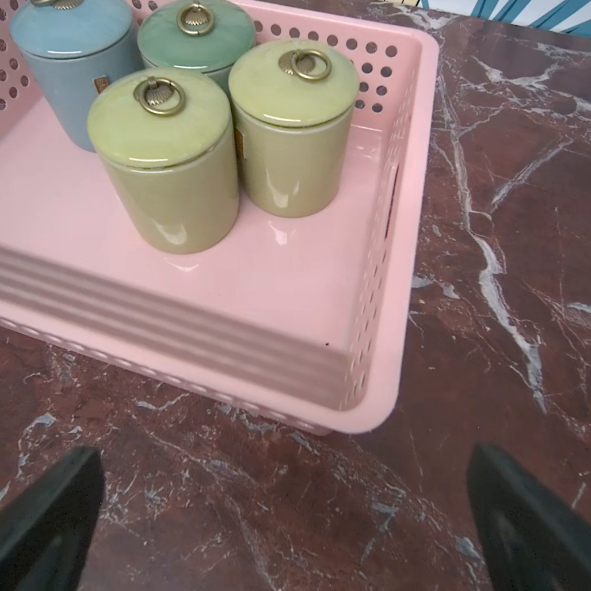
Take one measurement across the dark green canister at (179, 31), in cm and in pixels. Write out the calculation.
Real size ≈ 7.5 cm
Endpoints: (144, 20), (245, 52)
Size in pixels = √((245 - 144)² + (52 - 20)²) = 106 px
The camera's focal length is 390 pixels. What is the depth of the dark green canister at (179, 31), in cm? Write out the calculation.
Distance from the camera = focal length · real size / size in pixels = 390 · 7.5 / 106 = 27.6 cm
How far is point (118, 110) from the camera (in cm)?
21.1
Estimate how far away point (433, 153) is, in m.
0.330
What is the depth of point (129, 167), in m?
0.207
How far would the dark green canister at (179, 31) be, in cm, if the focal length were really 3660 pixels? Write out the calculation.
Distance from the camera = focal length · real size / size in pixels = 3660 · 7.5 / 106 = 259.0 cm
